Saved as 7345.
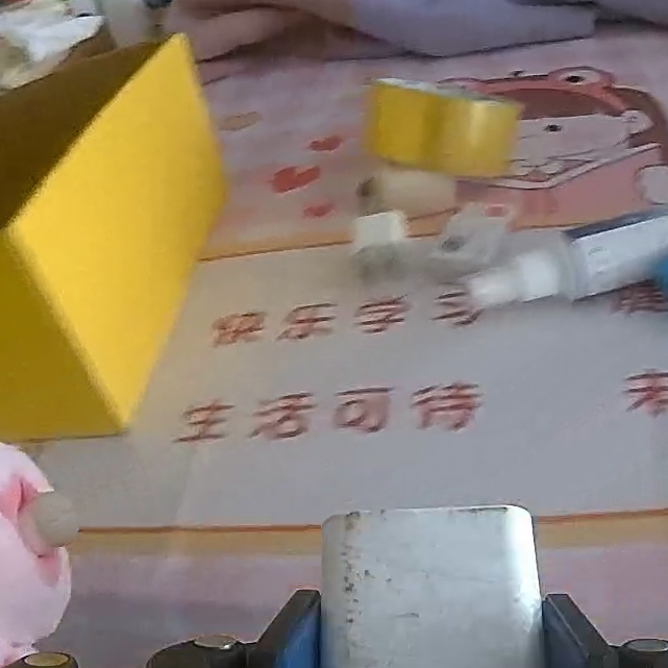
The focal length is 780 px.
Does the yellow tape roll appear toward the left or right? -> right
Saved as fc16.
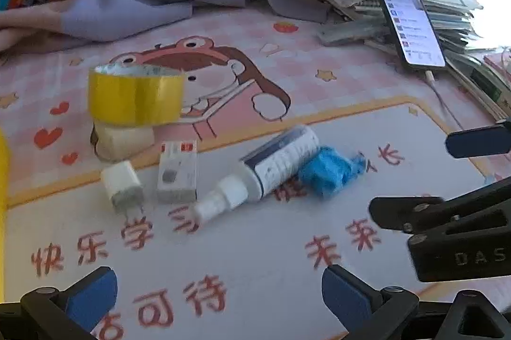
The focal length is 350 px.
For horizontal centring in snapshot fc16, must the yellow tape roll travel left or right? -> right
